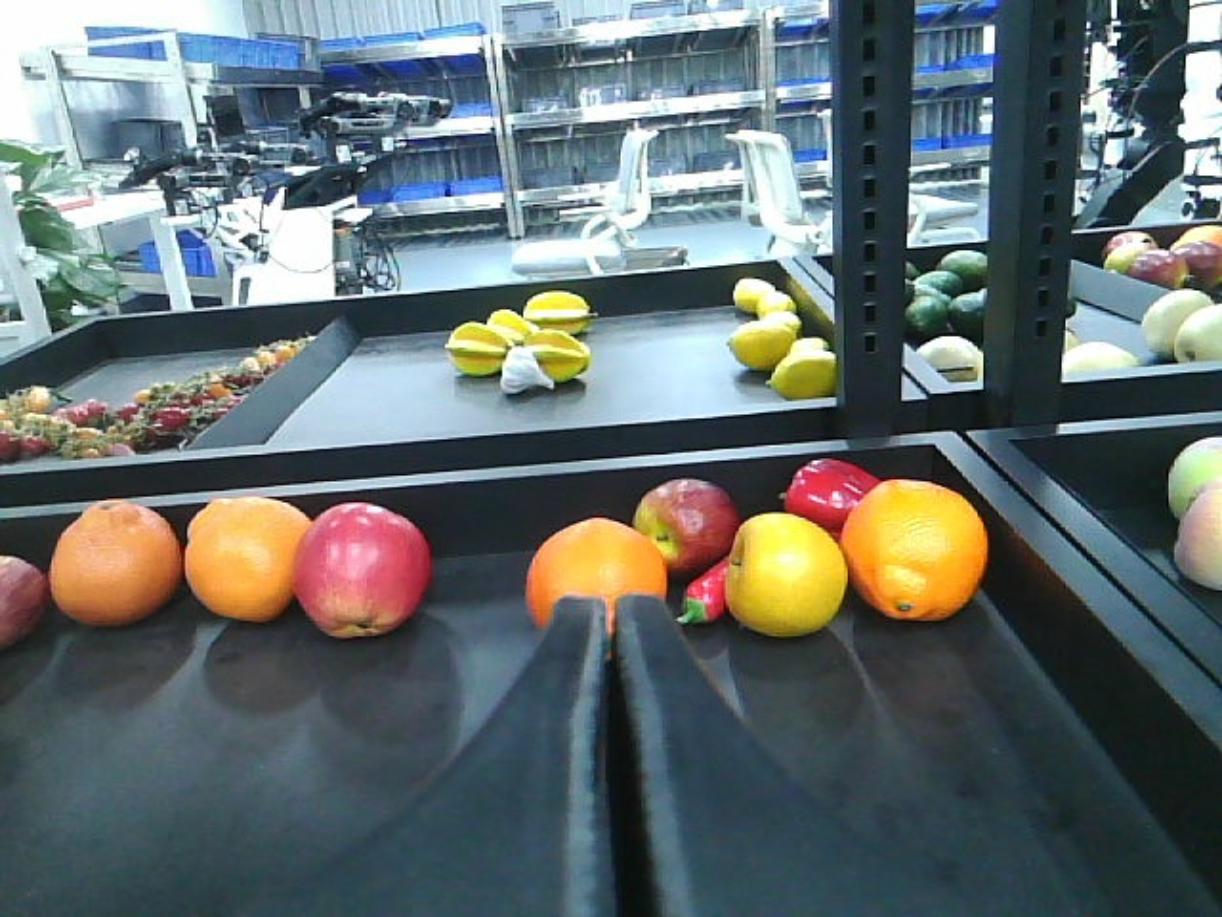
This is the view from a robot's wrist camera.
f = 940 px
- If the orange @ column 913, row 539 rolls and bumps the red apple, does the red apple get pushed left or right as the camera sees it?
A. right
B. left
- B. left
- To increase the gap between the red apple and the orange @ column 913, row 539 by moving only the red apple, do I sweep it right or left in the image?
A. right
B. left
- B. left
